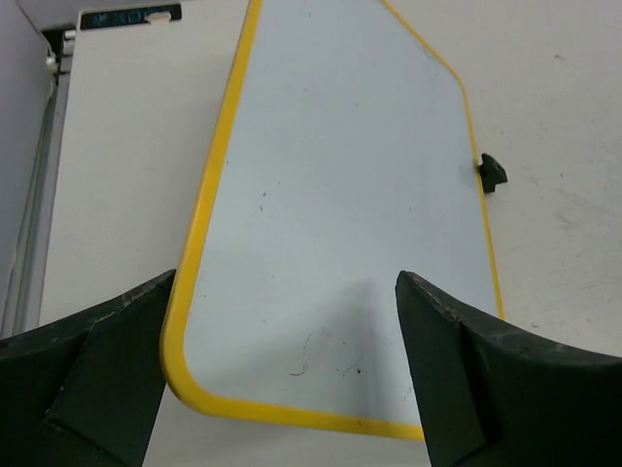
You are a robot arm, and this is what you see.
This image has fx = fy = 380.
Prompt: Depth estimate for the spot at pixel (547, 41), please. Tell me briefly.
Response: About 41.7 centimetres from the camera.

Prompt: Tell me the distance from the viewpoint to the spot at pixel (73, 320). Tell me briefly.
Response: Roughly 9.4 centimetres.

Prompt: is the spot at pixel (294, 437) nearer to camera compared to the spot at pixel (303, 59)
(Y/N)
Response: N

Prompt: Compare the spot at pixel (316, 219) with the spot at pixel (367, 106): which one is closer to the camera? Answer in a sentence.
Response: The spot at pixel (316, 219) is the nearer one.

Prompt: Tell me the distance from the camera to the spot at pixel (495, 255). Tell me briefly.
Response: Roughly 29.2 centimetres from the viewpoint.

Prompt: Compute the norm of the vector from the spot at pixel (367, 106) to the spot at pixel (547, 41). Tell me briefly.
Response: approx 33.8 centimetres

